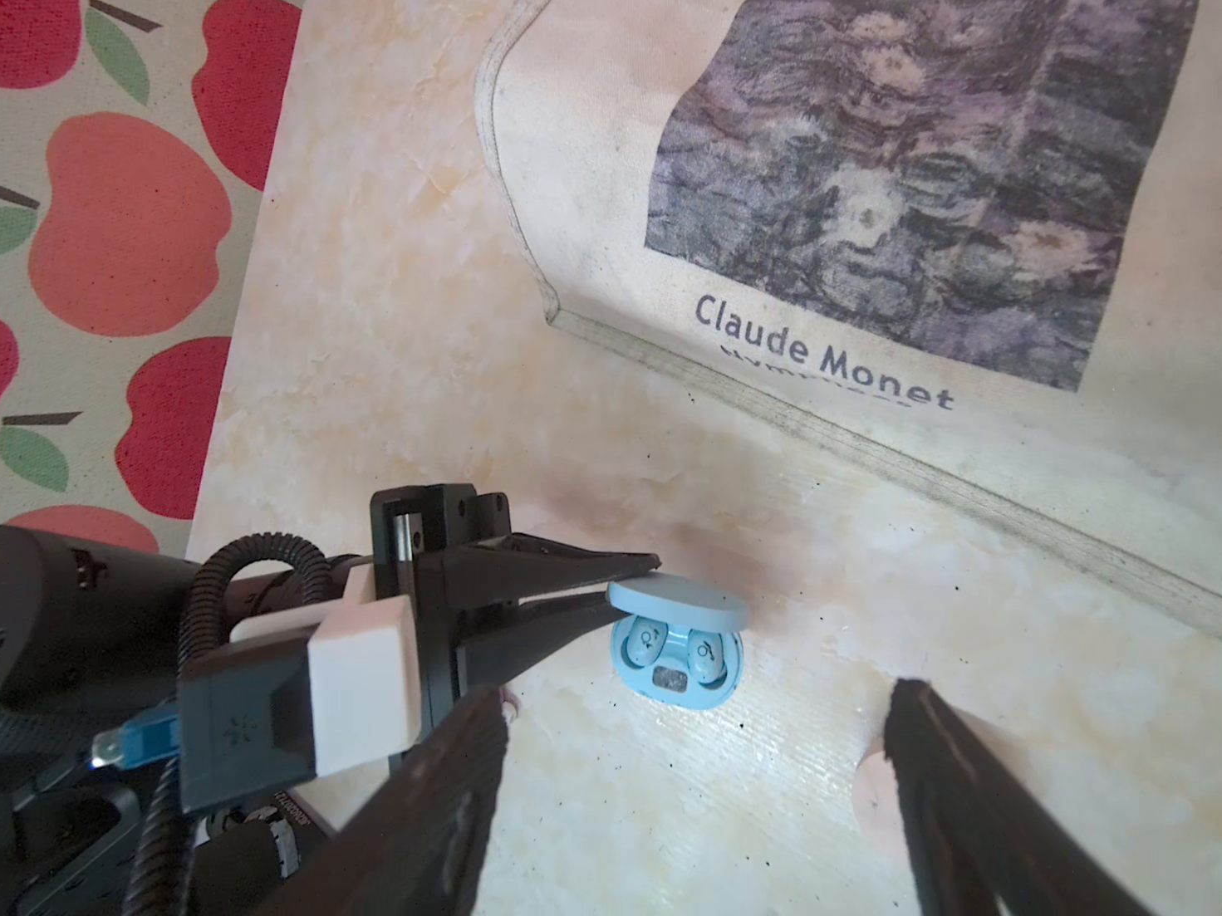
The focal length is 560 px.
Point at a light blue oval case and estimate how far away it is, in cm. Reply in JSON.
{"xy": [679, 637], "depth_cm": 22.2}
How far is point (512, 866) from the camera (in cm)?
33.2
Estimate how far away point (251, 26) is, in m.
0.570
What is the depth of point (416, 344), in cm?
42.0
